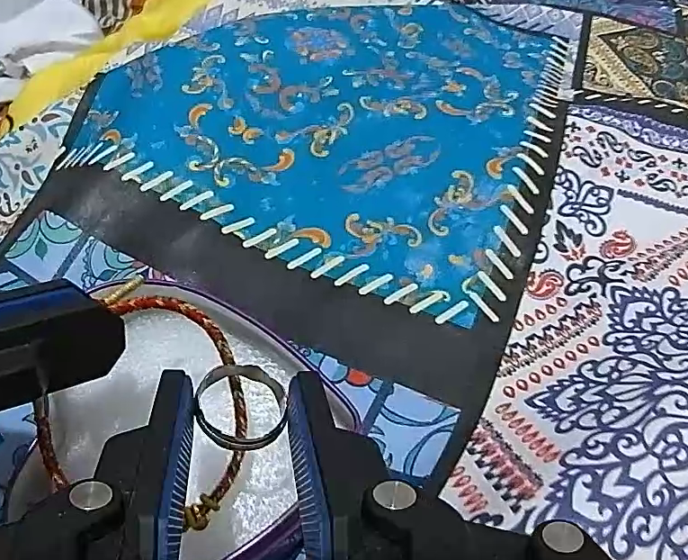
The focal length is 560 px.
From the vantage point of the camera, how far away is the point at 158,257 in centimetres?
21.0

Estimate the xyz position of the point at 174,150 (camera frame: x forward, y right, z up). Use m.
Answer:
(0.229, -0.073, 0.056)

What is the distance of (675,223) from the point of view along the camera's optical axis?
0.211 meters

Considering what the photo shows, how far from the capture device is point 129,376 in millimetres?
161

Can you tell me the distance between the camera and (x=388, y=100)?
0.855 ft

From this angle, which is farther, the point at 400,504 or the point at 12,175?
the point at 12,175

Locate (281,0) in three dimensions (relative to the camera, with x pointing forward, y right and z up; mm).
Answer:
(459, -48, 253)

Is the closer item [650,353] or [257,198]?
[650,353]

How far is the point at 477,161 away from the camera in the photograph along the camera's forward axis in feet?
0.763

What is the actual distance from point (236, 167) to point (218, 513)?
14.9 centimetres

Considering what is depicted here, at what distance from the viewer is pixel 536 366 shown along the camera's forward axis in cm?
18.4

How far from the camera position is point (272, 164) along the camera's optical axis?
24.0 cm

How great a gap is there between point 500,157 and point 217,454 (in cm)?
16.9

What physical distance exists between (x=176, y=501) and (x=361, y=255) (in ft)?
0.481

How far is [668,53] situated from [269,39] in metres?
0.280

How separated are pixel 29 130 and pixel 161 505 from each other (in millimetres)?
248

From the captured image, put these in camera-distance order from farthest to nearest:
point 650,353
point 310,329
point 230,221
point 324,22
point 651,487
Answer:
point 324,22 → point 230,221 → point 310,329 → point 650,353 → point 651,487

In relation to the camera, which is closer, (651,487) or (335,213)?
(651,487)

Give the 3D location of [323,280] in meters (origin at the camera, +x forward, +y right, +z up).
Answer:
(0.211, -0.008, 0.000)

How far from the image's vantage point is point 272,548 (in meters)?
0.130

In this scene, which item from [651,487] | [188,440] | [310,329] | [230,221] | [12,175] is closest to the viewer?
[188,440]

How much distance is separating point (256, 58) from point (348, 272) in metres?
0.129

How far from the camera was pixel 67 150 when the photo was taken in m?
0.251
